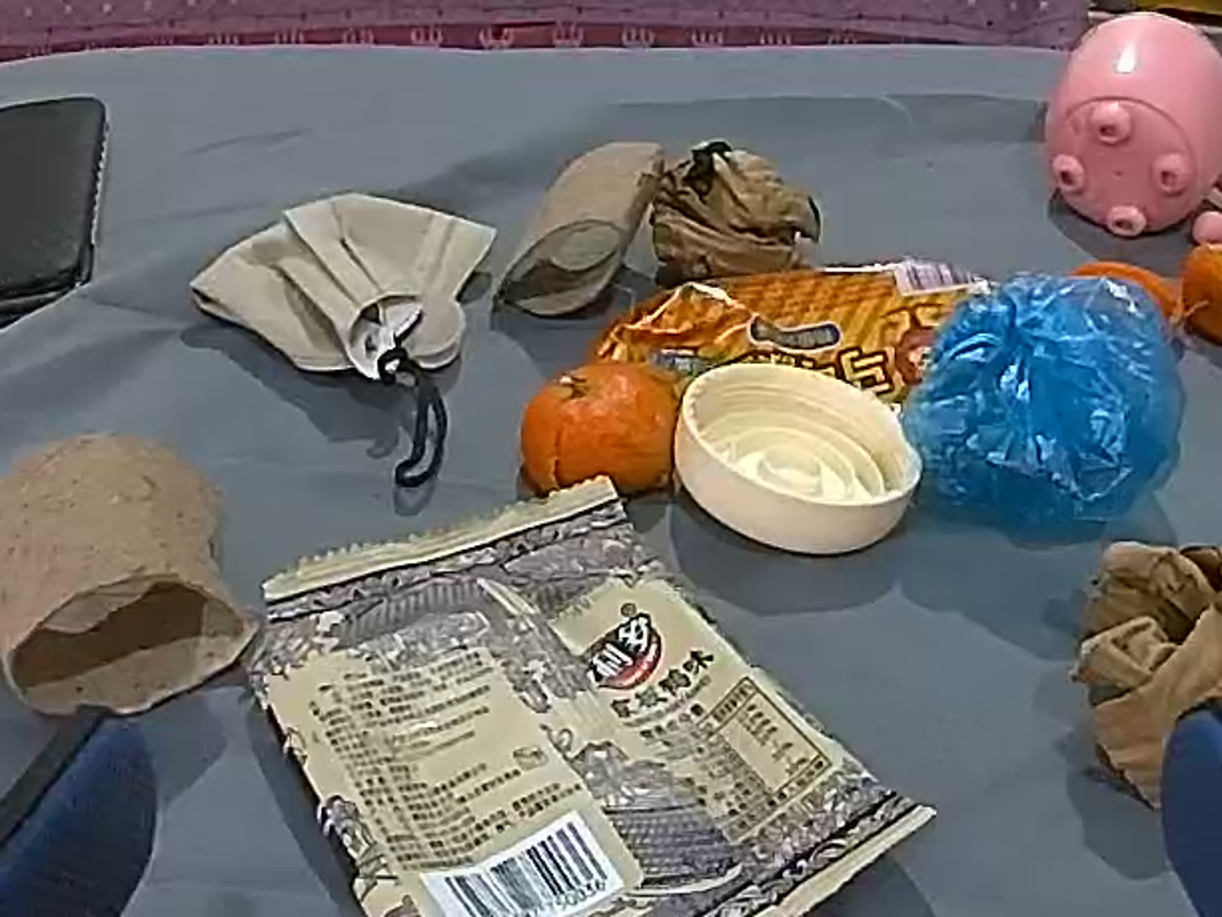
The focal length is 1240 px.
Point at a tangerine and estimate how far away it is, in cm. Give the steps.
Pixel: (604, 428)
Endpoints: (522, 424), (676, 427)
Apparent span = √((676 - 522)² + (427 - 424)²) = 154 px
True span ≈ 3.8 cm
Depth = focal length × true span / apparent span = 1240 × 3.8 / 154 = 30.6 cm
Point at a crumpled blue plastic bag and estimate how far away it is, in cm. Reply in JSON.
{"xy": [1043, 398], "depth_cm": 28.2}
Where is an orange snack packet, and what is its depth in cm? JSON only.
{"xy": [773, 328], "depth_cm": 36.5}
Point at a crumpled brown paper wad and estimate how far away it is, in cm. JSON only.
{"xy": [1193, 662], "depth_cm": 22.4}
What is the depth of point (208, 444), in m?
0.314
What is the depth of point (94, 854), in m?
0.093
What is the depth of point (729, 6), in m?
1.302
